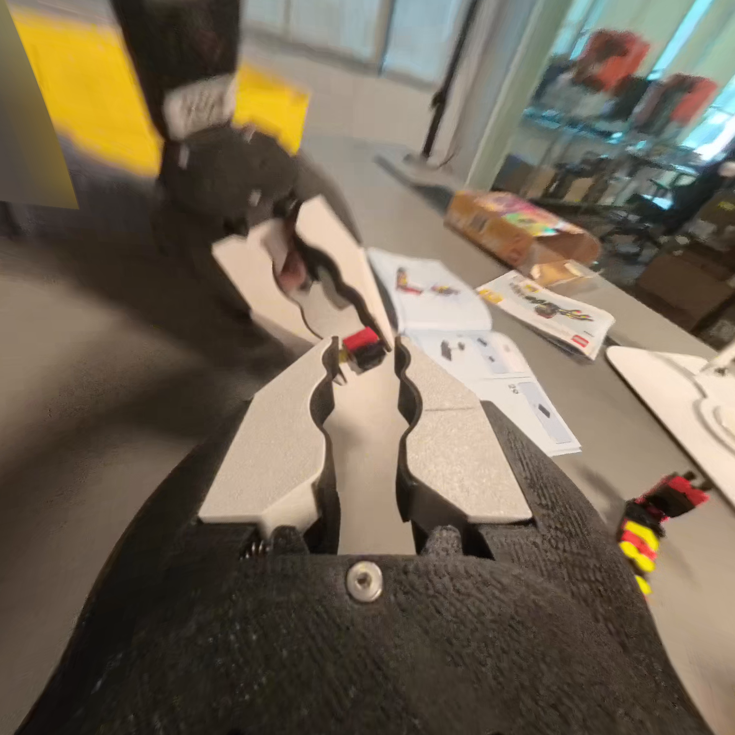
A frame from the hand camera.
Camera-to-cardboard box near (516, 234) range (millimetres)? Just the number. 414
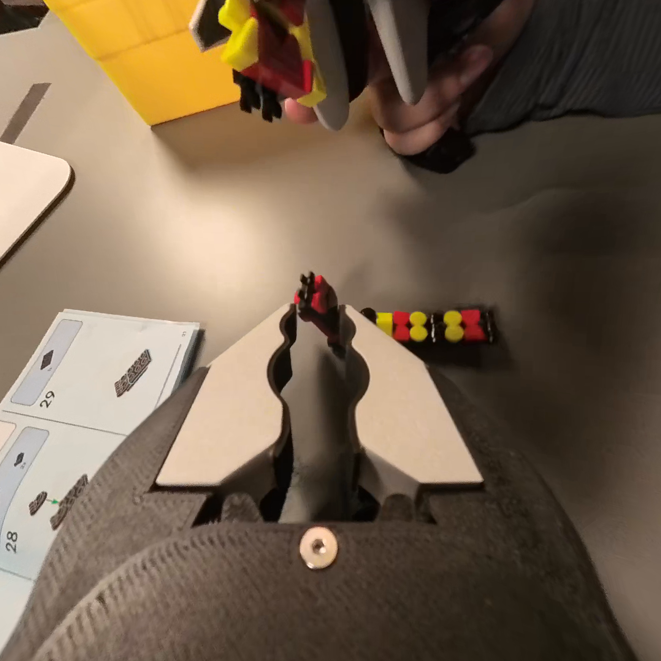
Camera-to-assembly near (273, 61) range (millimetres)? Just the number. 85
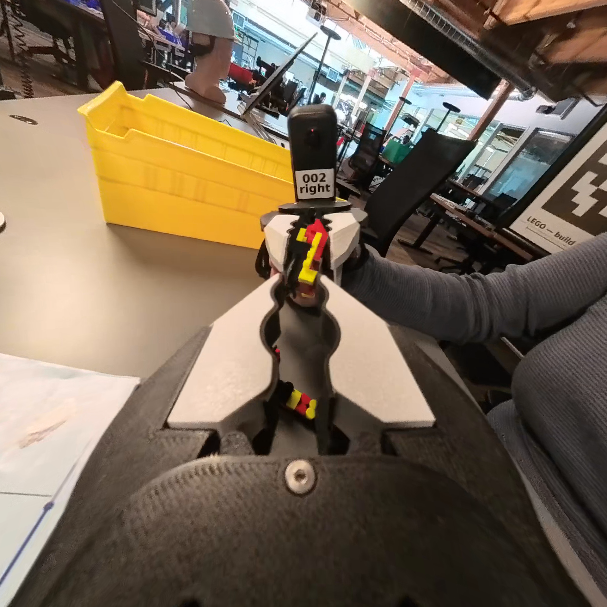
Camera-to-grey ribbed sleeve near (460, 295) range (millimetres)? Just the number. 351
